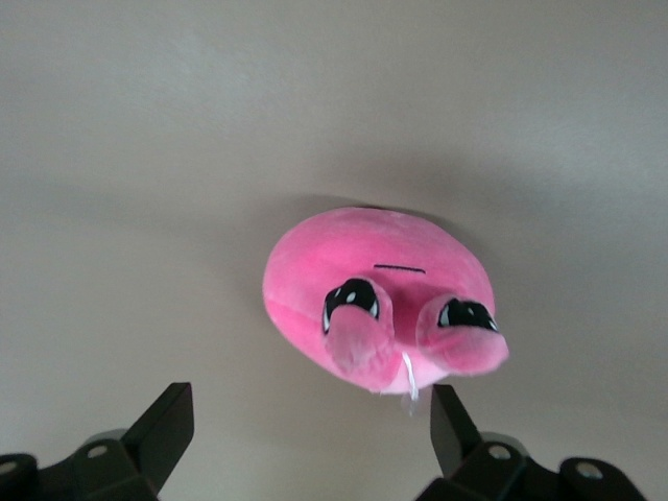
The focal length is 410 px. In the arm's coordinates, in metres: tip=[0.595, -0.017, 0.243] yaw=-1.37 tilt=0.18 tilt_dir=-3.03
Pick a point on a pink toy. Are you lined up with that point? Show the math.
Pink toy: pixel (372, 291)
Spot straight below the gripper: (322, 322)
Offset right in the image ~ 0.029 m
Offset up in the image ~ 0.020 m
Image right, in the arm's axes = (cos(yaw), sin(yaw)) = (cos(-1.37), sin(-1.37)) = (0.199, -0.980)
Image up, in the arm's axes = (-sin(yaw), cos(yaw)) = (0.980, 0.199)
Move = offset right * image right + offset up * image up = 0.029 * (0.199, -0.980) + 0.020 * (0.980, 0.199) = (0.025, -0.024) m
Target = tip + move = (0.595, -0.017) + (0.025, -0.024) = (0.620, -0.041) m
Distance to move = sqrt(0.025**2 + (-0.024)**2) = 0.035 m
Lined up (within 0.02 m)? 0.035 >= 0.02, so no
